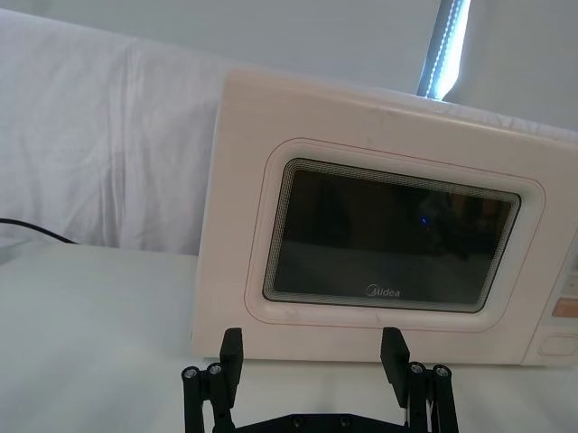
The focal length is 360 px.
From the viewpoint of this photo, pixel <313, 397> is 11.9 in away.
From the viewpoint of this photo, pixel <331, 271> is 12.4 in away.
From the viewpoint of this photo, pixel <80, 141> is 21.4 in away.
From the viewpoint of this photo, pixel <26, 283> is 15.7 in away.
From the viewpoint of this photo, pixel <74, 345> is 12.4 in away.
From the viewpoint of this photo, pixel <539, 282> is 13.9 in away.
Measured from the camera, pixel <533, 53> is 33.4 in away.
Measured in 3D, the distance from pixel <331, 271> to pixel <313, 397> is 4.2 in.
